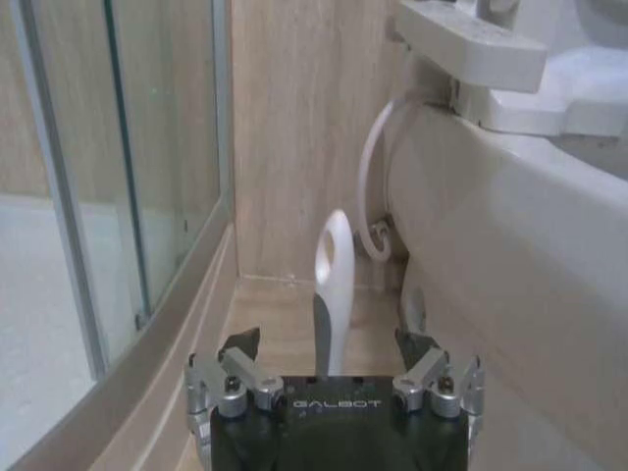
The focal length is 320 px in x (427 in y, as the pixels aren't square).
1. Farther one, pixel x=67, y=391 or pixel x=225, y=199?
pixel x=225, y=199
2. Say the depth of pixel x=490, y=227. [centimeters] Digits only.
35.1
3. How far into the scene is pixel x=228, y=407, counting from the camera? [centimeters] Digits only.
12.1
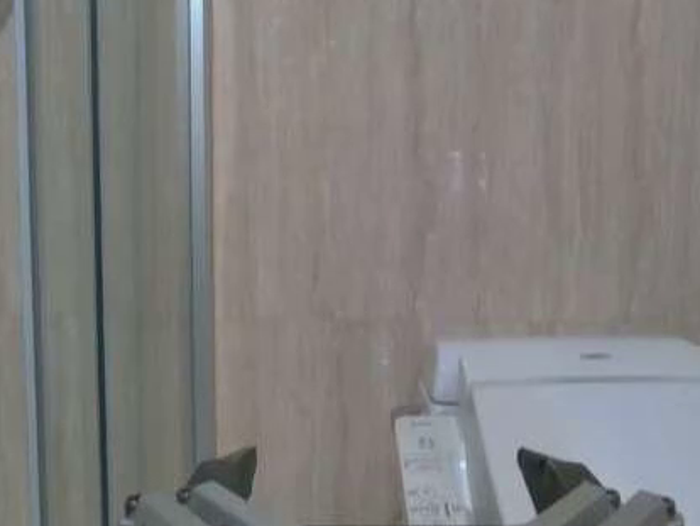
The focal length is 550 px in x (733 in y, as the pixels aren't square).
4. Say the depth of pixel x=423, y=290. [centimeters] Digits only.
100.7
5. How far into the scene is pixel x=377, y=479, counting from the camera? [centimeters] Digits only.
99.7
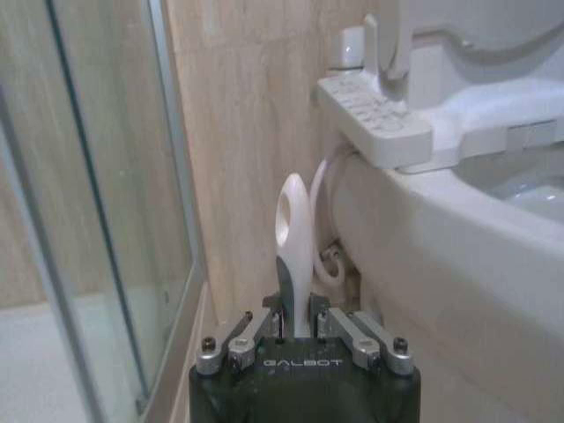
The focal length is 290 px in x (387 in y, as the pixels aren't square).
6. Say the depth of pixel x=511, y=211. [centimeters] Digits only.
29.7
7. How far into the scene is pixel x=118, y=401, counting from the camera? [centimeters] Digits only.
41.0
